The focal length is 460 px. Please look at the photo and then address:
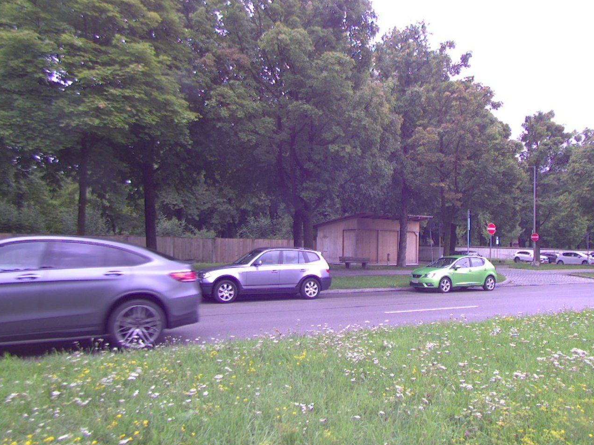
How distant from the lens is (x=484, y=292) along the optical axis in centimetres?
1511

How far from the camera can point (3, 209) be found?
3119 cm

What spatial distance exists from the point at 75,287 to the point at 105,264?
19.7 inches

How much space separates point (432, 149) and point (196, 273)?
1663 centimetres

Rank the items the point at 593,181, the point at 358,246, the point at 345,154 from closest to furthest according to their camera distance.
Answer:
the point at 345,154, the point at 593,181, the point at 358,246

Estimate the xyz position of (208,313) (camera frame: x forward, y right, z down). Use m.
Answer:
(7.12, -1.33, 1.33)

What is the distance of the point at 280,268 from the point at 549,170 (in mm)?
37205

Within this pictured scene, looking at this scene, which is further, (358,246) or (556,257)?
(556,257)

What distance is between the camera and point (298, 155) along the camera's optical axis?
21200 mm

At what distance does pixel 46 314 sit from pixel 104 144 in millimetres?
12402

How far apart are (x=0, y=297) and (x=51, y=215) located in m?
55.3

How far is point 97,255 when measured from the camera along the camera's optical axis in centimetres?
706

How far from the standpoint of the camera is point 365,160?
18.6 meters

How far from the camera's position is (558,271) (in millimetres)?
28178

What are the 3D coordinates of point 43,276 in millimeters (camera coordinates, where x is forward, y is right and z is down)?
(6318, -3265, 682)

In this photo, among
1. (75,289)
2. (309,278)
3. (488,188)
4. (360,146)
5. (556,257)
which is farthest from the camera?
(556,257)

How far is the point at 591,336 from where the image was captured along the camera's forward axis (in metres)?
6.07

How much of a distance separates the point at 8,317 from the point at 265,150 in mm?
12305

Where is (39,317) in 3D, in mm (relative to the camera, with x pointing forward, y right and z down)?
(6183, -3259, 1169)

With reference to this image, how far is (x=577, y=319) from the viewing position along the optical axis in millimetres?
7496

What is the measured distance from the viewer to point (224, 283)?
730 cm

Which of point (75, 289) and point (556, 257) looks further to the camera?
point (556, 257)

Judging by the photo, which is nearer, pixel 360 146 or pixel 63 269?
pixel 63 269
